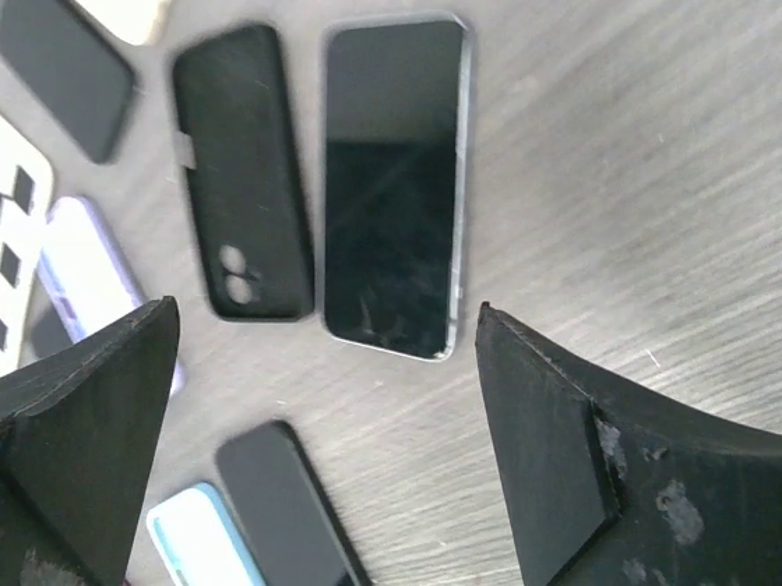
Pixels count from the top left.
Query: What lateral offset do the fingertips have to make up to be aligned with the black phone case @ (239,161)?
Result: left 5 centimeters
